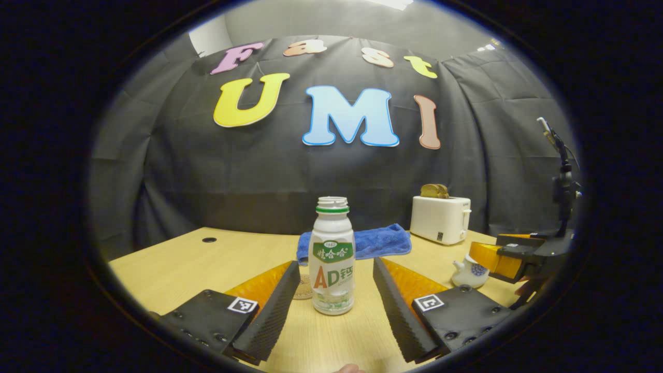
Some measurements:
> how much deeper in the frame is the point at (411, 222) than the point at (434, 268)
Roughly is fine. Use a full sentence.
The distance from the camera to the point at (411, 222) exceeds that to the point at (434, 268) by 0.32 meters.
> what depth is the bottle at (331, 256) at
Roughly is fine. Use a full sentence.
The bottle at (331, 256) is at a depth of 0.19 meters.
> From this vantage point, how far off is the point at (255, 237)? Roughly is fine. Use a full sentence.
The depth of the point at (255, 237) is 0.57 meters.
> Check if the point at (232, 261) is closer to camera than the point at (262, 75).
Yes
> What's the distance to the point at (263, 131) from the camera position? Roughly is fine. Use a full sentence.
Looking through the camera, the point at (263, 131) is about 0.57 meters away.
